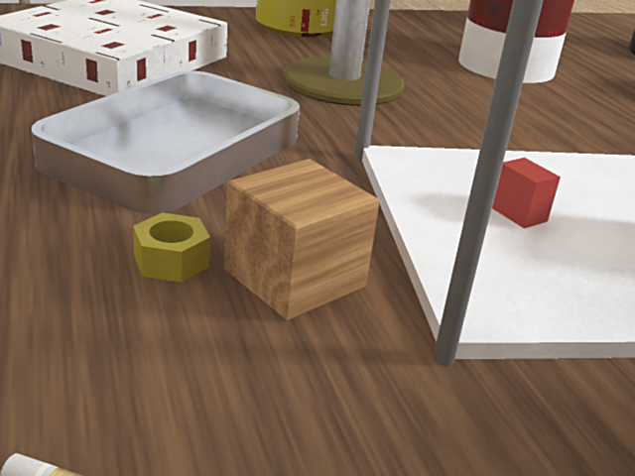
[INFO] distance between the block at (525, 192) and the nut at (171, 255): 19 centimetres
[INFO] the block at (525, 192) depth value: 40 centimetres
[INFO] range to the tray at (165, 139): 47 centimetres
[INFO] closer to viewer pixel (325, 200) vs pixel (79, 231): Pixel (325, 200)
